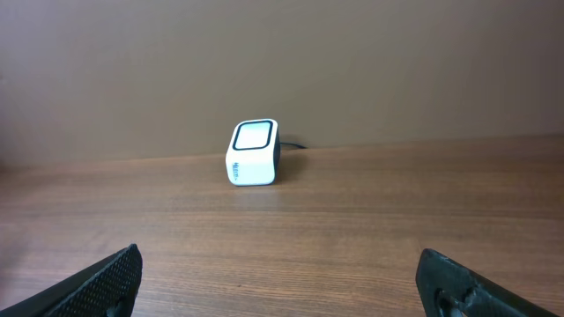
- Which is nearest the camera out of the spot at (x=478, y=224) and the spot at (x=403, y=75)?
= spot at (x=478, y=224)
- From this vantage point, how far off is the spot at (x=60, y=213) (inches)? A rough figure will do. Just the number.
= 22
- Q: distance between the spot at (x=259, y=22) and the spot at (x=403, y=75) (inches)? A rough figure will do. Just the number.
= 12
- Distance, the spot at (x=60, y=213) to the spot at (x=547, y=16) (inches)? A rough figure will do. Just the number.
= 37
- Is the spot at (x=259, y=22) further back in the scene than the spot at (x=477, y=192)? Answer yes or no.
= yes
